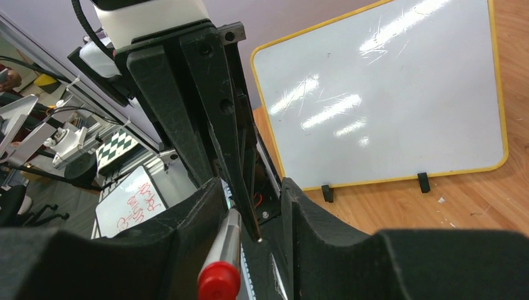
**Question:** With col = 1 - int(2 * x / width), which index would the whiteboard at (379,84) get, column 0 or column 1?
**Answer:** column 0

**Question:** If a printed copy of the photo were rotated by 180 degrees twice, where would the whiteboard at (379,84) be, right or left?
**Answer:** right

